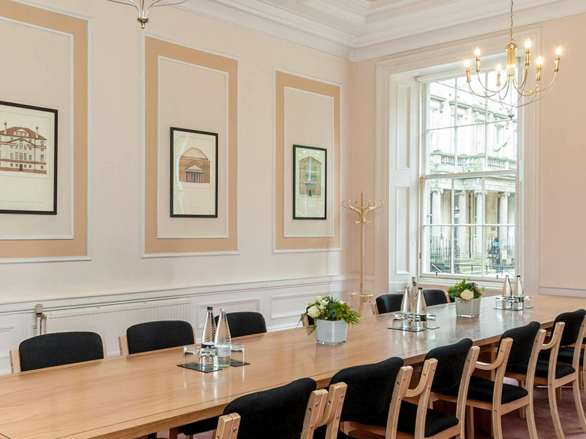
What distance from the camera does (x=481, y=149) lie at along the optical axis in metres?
7.69

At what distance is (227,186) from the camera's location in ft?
21.0

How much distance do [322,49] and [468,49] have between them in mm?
1544

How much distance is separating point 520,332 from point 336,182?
14.1ft

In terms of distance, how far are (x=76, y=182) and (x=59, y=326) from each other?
1.11 metres

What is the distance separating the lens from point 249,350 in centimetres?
326

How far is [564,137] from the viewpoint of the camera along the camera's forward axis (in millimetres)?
6626

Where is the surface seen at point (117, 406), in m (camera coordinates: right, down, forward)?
(-0.60, 0.64, 2.19)

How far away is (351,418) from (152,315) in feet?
10.9

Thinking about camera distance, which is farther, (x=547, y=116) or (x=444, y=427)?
(x=547, y=116)

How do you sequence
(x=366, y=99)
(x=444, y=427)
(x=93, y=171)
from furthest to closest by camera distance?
(x=366, y=99) → (x=93, y=171) → (x=444, y=427)

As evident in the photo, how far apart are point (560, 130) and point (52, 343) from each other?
5358 mm

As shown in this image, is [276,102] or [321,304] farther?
[276,102]

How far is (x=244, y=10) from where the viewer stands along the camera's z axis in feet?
21.4

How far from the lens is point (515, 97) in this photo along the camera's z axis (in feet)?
23.6

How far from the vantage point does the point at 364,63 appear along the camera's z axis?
26.2 ft

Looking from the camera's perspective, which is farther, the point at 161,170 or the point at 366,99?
the point at 366,99

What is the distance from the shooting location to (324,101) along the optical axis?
25.2ft

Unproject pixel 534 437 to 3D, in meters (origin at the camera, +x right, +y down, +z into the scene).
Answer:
(1.33, 1.22, 3.84)

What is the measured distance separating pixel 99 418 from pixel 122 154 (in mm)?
3645

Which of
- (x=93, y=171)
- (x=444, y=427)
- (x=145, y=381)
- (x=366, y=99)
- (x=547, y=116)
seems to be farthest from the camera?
(x=366, y=99)

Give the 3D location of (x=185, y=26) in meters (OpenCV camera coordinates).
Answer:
(-0.99, -1.74, 6.01)

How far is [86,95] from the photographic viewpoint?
512cm
